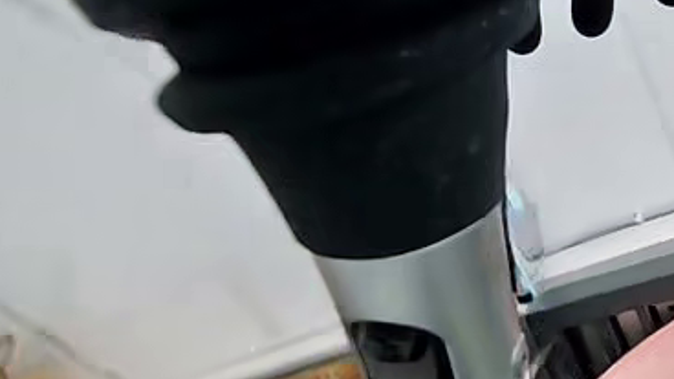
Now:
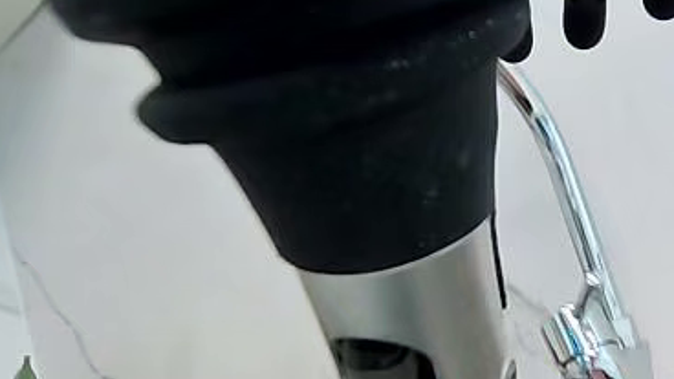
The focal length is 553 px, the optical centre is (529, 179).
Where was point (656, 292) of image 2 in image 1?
[543, 158]
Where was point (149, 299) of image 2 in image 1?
[12, 210]
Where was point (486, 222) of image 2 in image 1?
on the gripper
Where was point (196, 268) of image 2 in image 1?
[61, 172]
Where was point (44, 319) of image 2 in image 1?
out of view
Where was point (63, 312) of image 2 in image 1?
out of view
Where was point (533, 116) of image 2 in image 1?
hidden
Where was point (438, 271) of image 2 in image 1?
on the gripper
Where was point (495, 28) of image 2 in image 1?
on the gripper
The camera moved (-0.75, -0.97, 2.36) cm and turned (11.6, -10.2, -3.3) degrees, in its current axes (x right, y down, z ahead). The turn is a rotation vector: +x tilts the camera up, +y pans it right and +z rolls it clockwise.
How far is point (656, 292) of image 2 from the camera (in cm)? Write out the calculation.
Same point in image 1: (543, 158)
Lens distortion: small
Corrected for the turn = (543, 158) rotated by (-11.6, 10.2, 3.3) degrees = (642, 276)
Parallax in y = 276 - 292 = -16 px
Pixels from centre = 276 - 179 = 97 px
Depth = (focal length * move down - pixels from centre * move ahead) / parallax = (553 * (-0.97) - 97 * 2.36) / (-16) = (-536.41 - 228.92) / (-16) = -765.33 / (-16) = 47.8 cm
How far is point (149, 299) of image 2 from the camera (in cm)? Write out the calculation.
Same point in image 1: (12, 210)
Lens distortion: small
Corrected for the turn = (12, 210) rotated by (-11.6, 10.2, 3.3) degrees = (158, 289)
Parallax in y = 289 - 299 = -10 px
Pixels from centre = 289 - 179 = 110 px
Depth = (focal length * move down - pixels from centre * move ahead) / parallax = (553 * (-0.97) - 110 * 2.36) / (-10) = (-536.41 - 259.6) / (-10) = -796.01 / (-10) = 79.6 cm
